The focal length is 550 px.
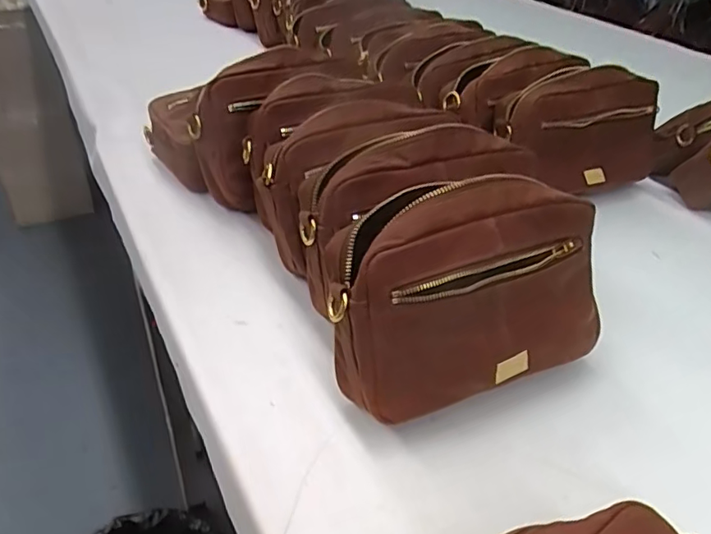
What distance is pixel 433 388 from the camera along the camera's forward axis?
0.335 metres

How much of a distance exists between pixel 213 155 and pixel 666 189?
1.789 ft

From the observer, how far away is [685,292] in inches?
20.46

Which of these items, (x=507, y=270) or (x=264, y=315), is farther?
(x=264, y=315)

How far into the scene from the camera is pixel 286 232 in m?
0.445

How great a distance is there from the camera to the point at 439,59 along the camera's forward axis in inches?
26.66

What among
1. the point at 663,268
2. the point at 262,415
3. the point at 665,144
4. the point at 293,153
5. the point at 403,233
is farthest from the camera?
the point at 665,144

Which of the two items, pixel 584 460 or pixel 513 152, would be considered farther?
pixel 513 152

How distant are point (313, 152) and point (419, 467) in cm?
24.3

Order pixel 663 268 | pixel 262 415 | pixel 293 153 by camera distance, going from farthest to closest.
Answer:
pixel 663 268 > pixel 293 153 > pixel 262 415

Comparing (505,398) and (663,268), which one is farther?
(663,268)

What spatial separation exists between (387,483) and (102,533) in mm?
669

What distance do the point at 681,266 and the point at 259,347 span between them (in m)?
0.437

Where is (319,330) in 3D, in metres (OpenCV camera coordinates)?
(-0.028, 0.051, 0.436)

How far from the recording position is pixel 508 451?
36.6 cm

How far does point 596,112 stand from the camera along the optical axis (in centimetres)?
59.5

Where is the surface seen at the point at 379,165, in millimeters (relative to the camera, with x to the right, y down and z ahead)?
(17, -71, 385)

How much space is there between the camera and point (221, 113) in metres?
0.513

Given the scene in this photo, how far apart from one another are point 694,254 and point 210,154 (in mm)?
514

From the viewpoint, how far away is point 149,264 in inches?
19.69

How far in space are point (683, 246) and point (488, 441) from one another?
0.374 meters

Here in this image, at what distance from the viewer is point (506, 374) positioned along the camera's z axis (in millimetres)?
354

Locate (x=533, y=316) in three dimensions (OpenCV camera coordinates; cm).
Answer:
(11.5, 3.2, 35.4)
